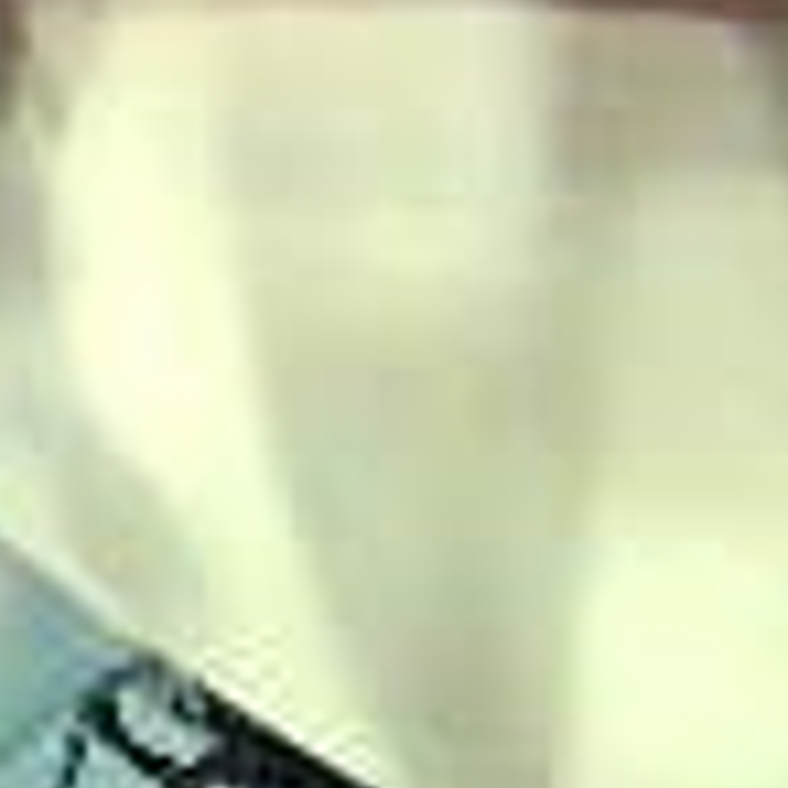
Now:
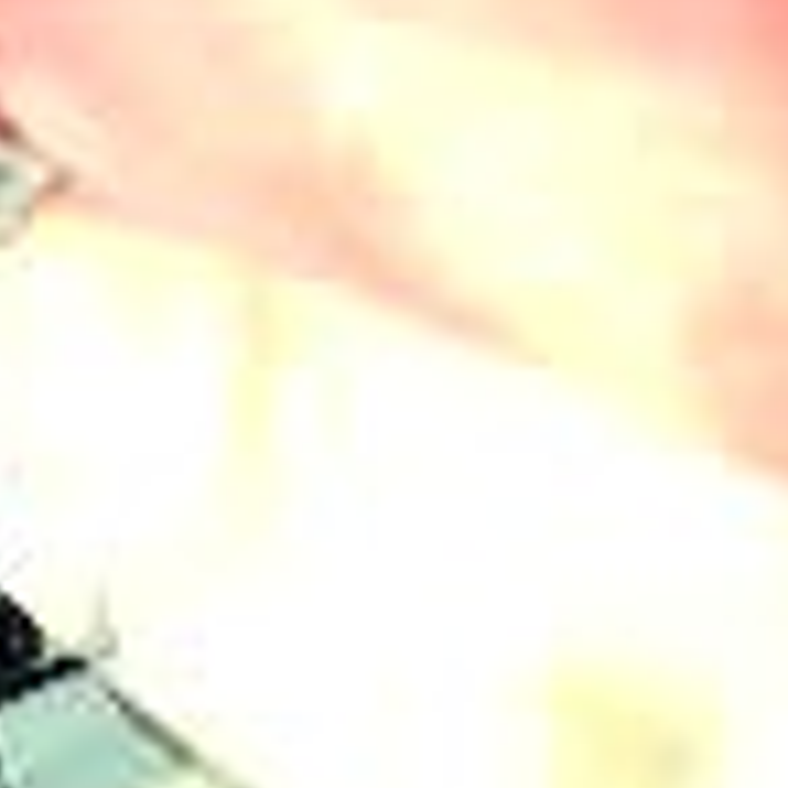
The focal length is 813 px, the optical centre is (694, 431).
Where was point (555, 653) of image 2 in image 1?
[247, 227]
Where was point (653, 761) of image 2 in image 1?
[409, 410]
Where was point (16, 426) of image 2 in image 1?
out of view
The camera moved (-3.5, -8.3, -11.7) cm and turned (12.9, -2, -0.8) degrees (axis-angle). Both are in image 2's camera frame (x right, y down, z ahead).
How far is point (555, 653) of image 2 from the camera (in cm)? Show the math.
Same point in image 1: (247, 227)
Lens distortion: too large to triangulate
Estimated depth ≈ 27.2 cm
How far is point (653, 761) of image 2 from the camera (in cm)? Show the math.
Same point in image 1: (409, 410)
Lens distortion: too large to triangulate
Estimated depth ≈ 26.7 cm
